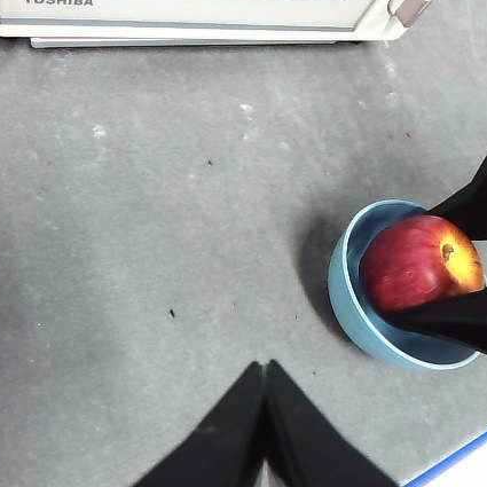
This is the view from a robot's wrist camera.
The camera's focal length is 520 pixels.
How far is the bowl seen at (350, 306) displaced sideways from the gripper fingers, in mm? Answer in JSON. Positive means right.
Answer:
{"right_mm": 54}
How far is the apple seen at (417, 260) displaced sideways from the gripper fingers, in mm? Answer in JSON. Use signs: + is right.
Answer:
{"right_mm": 96}
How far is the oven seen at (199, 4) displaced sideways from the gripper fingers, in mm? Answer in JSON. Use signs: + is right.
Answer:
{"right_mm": -48}
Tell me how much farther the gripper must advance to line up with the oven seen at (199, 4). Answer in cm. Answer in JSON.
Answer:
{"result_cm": 30.5}
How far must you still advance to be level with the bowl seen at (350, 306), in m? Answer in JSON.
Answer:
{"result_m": 0.197}
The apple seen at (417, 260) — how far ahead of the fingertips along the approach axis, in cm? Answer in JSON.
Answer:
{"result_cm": 20.2}
